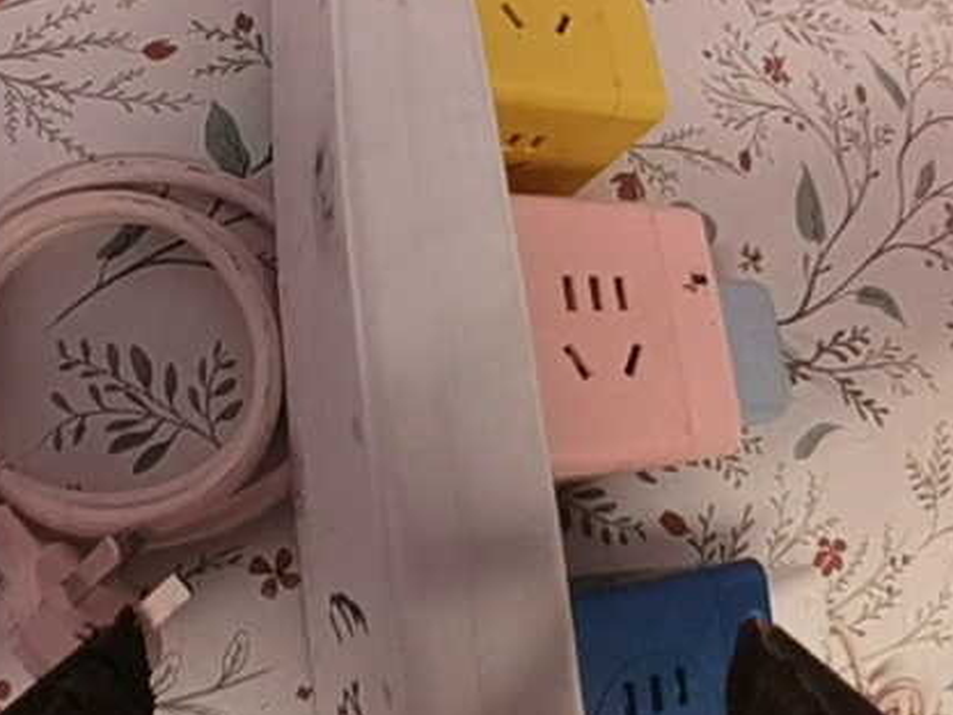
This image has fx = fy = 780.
Using screen coordinates where y increases downward, is the dy needed to move a cursor from the white power strip to the plug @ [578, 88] positive or negative? negative
Does nudging the plug on its right side, as the camera sees it, move it farther or closer, relative to the white power strip? closer
If a photographer sorted just the white power strip and the plug into near and far layers, would the plug go in the foreground or the background? the background
Which arrow key, left or right, moves a cursor on this image from the white power strip toward the plug? right
With two side-by-side cameras at this spot, which would have the smaller pixel offset between views: the white power strip or the plug? the plug
